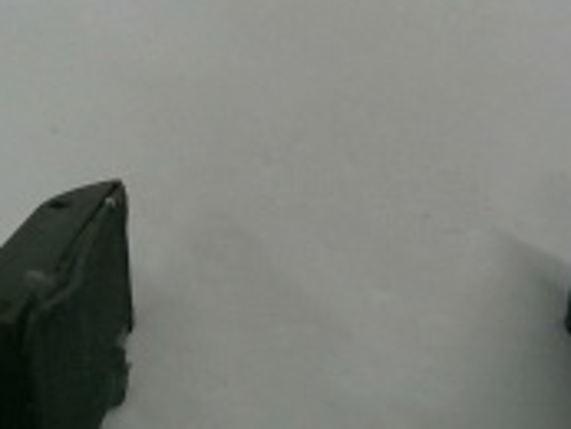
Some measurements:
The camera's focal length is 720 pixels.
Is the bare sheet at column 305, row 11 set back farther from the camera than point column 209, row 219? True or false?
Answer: true
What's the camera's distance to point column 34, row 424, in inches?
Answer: 2.5 in
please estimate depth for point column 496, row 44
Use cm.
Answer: 13.2 cm
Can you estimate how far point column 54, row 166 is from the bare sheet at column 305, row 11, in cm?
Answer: 5.5 cm
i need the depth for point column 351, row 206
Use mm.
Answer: 116 mm
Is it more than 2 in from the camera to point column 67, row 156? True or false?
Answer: true
